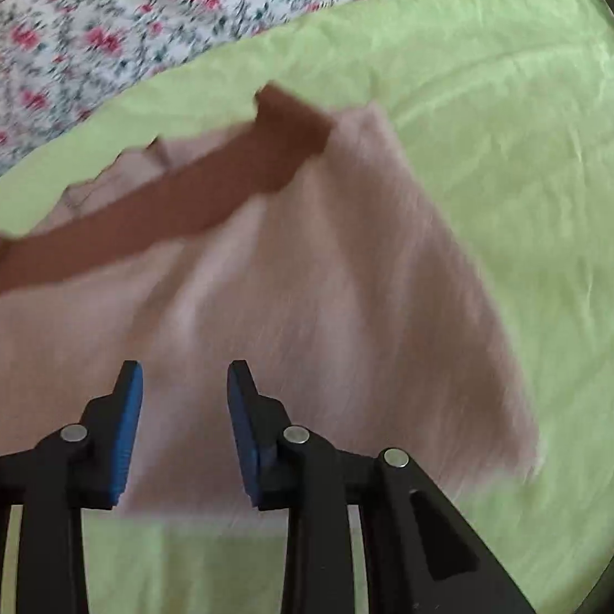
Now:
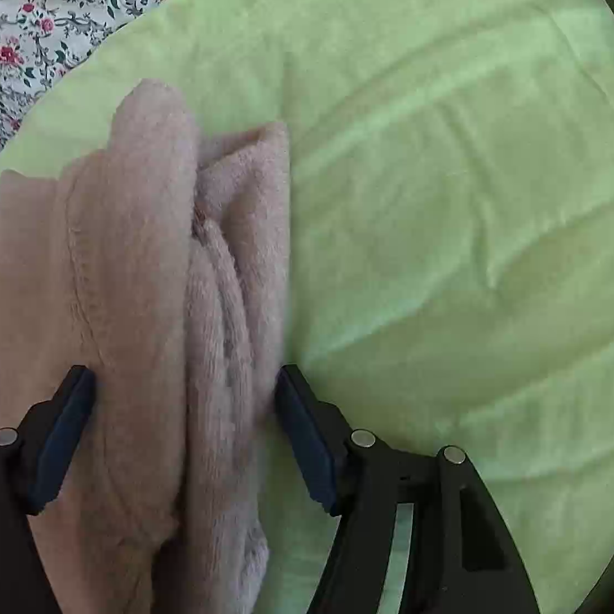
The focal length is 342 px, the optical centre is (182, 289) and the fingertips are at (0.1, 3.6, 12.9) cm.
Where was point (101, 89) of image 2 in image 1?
[200, 86]
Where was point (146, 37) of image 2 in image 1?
[250, 53]
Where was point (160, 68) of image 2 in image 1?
[262, 75]
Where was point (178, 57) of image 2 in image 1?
[280, 69]
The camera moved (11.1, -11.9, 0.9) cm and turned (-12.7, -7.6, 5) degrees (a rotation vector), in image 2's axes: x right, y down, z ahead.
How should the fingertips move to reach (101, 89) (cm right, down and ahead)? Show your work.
Same point in image 1: (200, 86)
Lens distortion: too large to triangulate
Depth ~ 25.3 cm
Right of the camera ~ -7.0 cm
Down from the camera ~ -17.3 cm
From the fingertips = (right, down, depth) - fingertips = (-7.0, -17.3, 25.3) - (0.1, 3.6, 12.9) = (-7.1, -20.9, 12.4) cm
Between the fingers? no
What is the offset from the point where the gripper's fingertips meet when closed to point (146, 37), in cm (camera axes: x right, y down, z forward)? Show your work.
Same point in image 1: (250, 53)
Lens distortion: too large to triangulate
Depth ~ 21.4 cm
Right of the camera ~ -2.9 cm
Down from the camera ~ -19.8 cm
From the fingertips = (right, down, depth) - fingertips = (-2.9, -19.8, 21.4) - (0.1, 3.6, 12.9) = (-3.0, -23.4, 8.5) cm
Between the fingers? no
